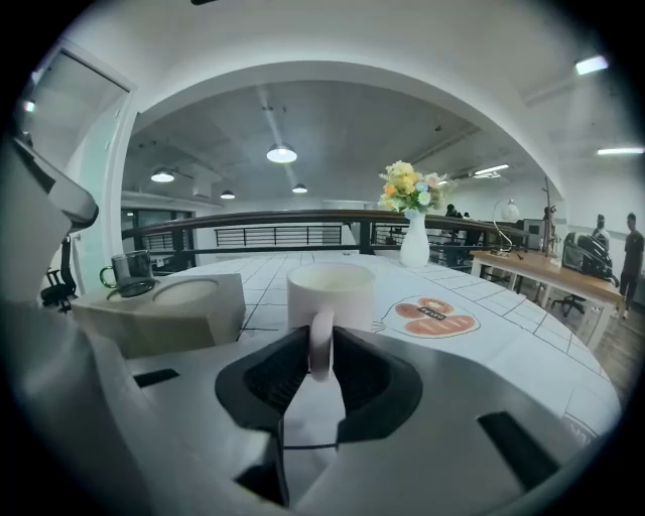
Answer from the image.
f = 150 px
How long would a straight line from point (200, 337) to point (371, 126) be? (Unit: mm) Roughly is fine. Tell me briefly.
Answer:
The distance from point (200, 337) to point (371, 126) is 4207 millimeters.
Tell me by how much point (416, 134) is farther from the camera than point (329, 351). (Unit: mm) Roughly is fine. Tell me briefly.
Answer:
Seen from the camera, point (416, 134) lies further off than point (329, 351) by about 2685 millimeters.
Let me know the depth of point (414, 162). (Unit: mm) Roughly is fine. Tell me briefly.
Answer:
The depth of point (414, 162) is 3924 millimeters.
